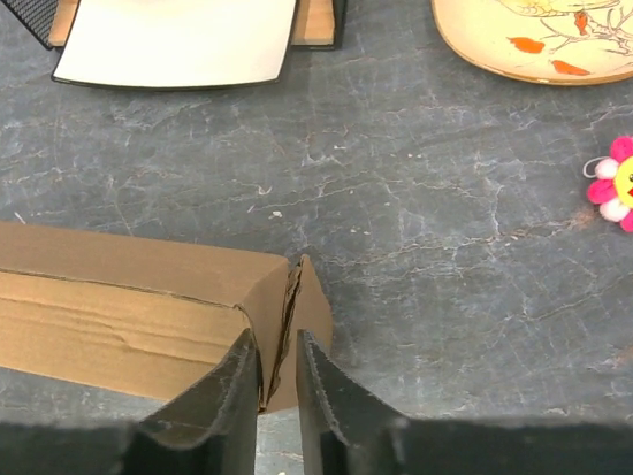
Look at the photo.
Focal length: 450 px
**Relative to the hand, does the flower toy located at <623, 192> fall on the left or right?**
Right

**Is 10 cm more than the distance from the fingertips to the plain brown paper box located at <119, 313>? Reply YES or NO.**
YES

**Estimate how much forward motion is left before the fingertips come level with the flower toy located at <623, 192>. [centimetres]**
Roughly 16.2 cm

